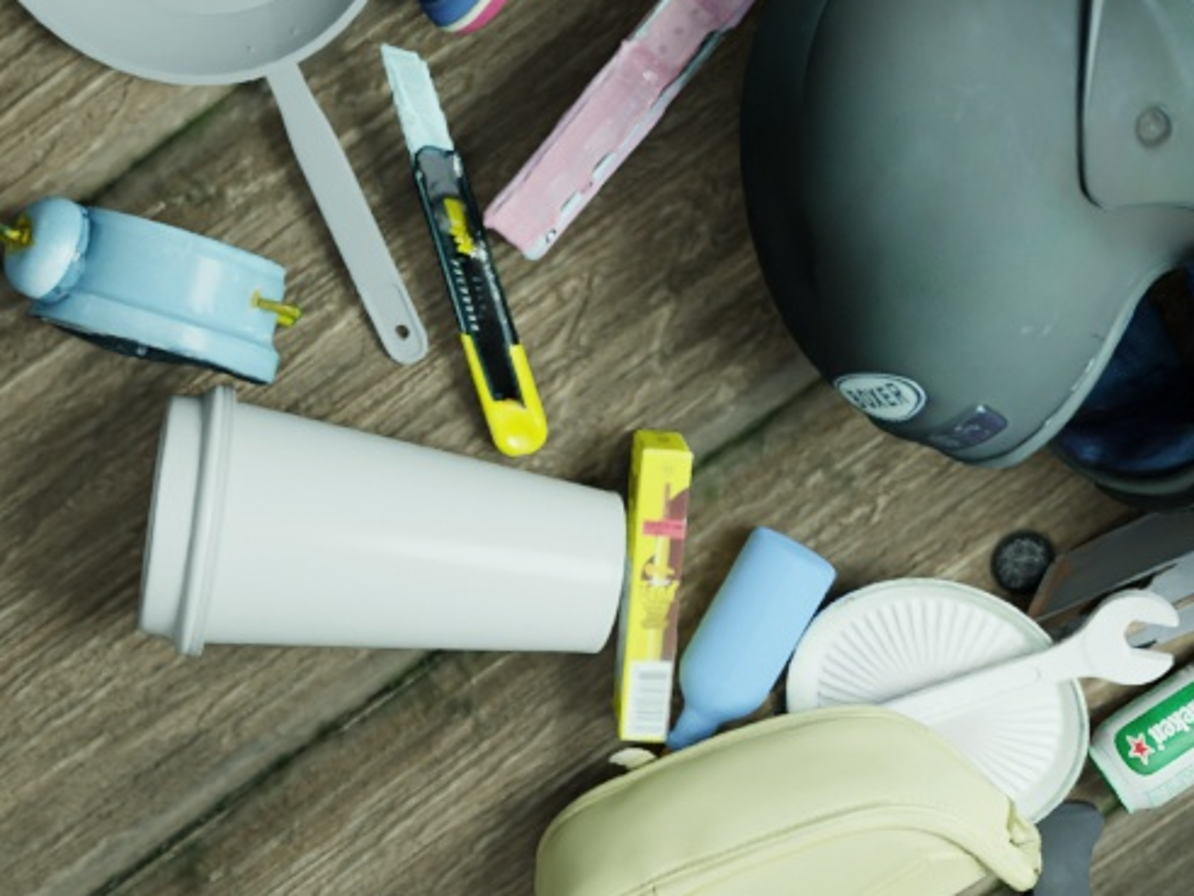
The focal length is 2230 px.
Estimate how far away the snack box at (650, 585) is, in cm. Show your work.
Edges: (664, 431), (639, 743)
Physical size across the view: about 15.8 cm
Size in pixels = sqrt((664 - 639)^2 + (743 - 431)^2) = 313 px
Depth = focal length * physical size / size in pixels = 2230 * 15.8 / 313 = 112.6 cm
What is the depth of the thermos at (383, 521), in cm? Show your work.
Edges: (150, 509), (626, 573)
Physical size across the view: about 23.3 cm
Size in pixels = sqrt((626 - 150)^2 + (573 - 509)^2) = 480 px
Depth = focal length * physical size / size in pixels = 2230 * 23.3 / 480 = 108.2 cm
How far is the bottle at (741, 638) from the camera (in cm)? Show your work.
Edges: (796, 541), (679, 750)
Physical size across the view: about 12.3 cm
Size in pixels = sqrt((796 - 679)^2 + (750 - 541)^2) = 240 px
Depth = focal length * physical size / size in pixels = 2230 * 12.3 / 240 = 114.3 cm
